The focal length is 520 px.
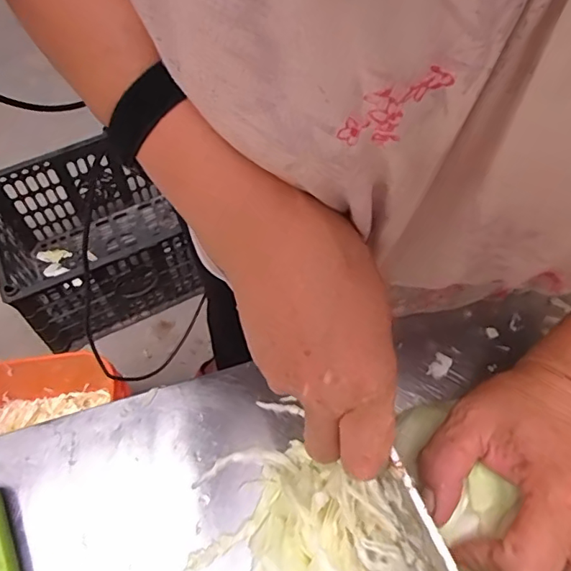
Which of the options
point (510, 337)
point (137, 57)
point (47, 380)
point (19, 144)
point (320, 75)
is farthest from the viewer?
point (19, 144)

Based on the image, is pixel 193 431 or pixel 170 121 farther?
pixel 193 431

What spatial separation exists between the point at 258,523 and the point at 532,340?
232 millimetres

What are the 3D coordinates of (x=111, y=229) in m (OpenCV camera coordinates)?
(-0.463, -0.148, 1.330)

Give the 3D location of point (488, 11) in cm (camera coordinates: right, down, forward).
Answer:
(5.6, -7.6, 14.2)

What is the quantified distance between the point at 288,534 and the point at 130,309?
988mm

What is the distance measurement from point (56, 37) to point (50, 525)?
0.282 m

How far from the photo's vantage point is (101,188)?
1.247 metres

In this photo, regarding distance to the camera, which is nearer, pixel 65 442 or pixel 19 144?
pixel 65 442

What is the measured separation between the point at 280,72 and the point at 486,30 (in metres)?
0.061

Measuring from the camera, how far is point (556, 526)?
9.37 inches

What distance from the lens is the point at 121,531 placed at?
0.320 m

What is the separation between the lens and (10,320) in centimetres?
119.1

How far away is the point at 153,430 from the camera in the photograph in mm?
347

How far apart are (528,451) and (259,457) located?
154 millimetres

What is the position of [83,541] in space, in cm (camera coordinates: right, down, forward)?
(-12.2, 15.3, 31.6)

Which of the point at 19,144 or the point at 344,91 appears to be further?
the point at 19,144

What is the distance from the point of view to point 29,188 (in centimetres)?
113.4

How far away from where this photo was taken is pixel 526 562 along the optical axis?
0.234 meters

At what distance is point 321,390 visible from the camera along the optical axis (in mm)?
237

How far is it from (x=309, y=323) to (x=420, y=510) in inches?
3.60

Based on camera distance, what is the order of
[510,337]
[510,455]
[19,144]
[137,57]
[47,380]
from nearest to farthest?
[137,57], [510,455], [510,337], [47,380], [19,144]

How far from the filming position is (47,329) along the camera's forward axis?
108.8cm
